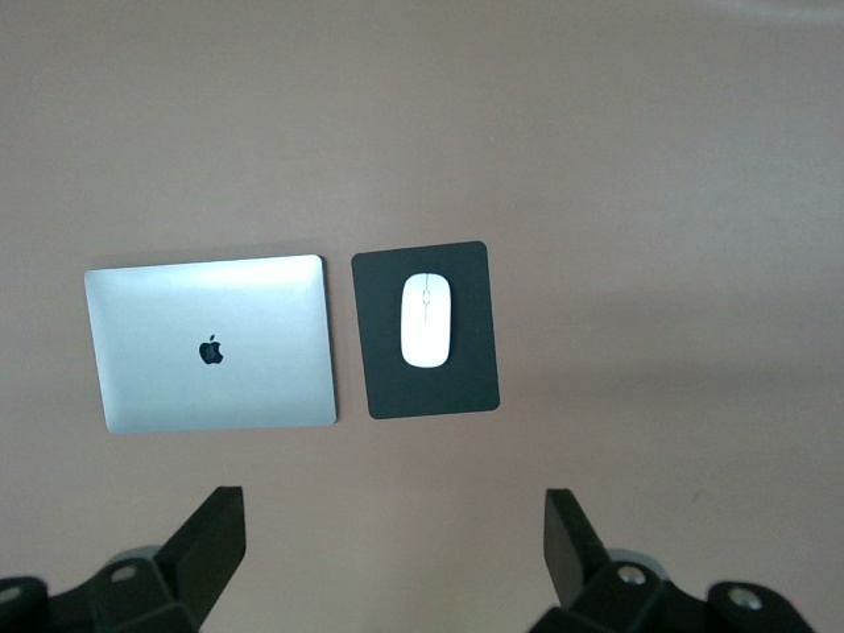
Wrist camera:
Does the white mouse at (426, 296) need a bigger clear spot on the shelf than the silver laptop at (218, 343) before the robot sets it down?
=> No
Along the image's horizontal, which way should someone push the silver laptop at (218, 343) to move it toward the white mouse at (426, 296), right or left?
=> Right
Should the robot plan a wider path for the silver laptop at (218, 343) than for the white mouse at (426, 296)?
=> Yes
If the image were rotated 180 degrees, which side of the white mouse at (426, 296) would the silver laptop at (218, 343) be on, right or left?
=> Right
